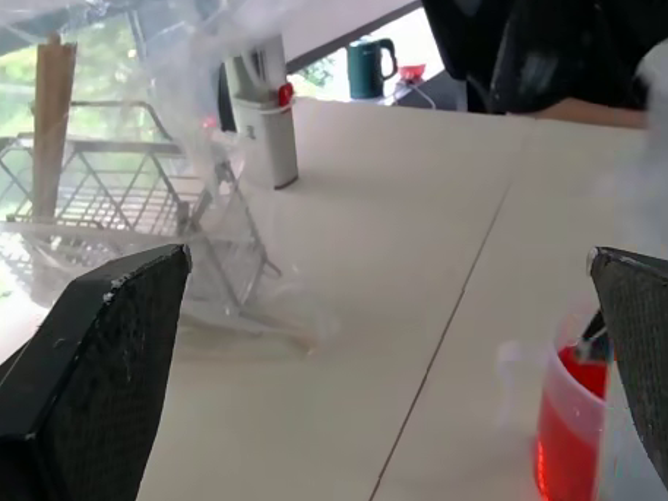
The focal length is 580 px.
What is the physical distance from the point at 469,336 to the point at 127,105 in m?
0.296

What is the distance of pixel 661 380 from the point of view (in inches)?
3.19

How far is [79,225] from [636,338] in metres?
0.359

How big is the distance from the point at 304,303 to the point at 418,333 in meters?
0.098

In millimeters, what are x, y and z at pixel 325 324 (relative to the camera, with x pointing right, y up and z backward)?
(-7, -59, -461)

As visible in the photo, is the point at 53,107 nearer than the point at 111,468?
No

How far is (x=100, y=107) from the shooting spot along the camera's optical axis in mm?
370

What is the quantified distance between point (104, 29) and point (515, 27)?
0.750 m

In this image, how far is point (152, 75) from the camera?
365mm

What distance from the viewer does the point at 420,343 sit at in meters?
0.439

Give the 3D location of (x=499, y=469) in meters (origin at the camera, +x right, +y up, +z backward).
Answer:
(0.099, -0.132, -0.350)

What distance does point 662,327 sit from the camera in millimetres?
80

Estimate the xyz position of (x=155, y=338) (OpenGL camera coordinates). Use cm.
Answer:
(-2.6, -1.3, -8.6)

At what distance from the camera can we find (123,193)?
37.4 cm

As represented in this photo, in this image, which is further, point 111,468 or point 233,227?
point 233,227

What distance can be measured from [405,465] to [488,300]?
169 mm

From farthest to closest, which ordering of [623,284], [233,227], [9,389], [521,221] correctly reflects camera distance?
[521,221], [233,227], [623,284], [9,389]

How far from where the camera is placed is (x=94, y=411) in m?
0.066

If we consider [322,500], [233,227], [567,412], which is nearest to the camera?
[567,412]

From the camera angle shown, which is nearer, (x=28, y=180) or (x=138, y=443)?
(x=138, y=443)

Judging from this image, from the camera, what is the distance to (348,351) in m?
0.439

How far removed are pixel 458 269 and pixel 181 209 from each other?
25.4cm

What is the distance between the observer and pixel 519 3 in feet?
2.965
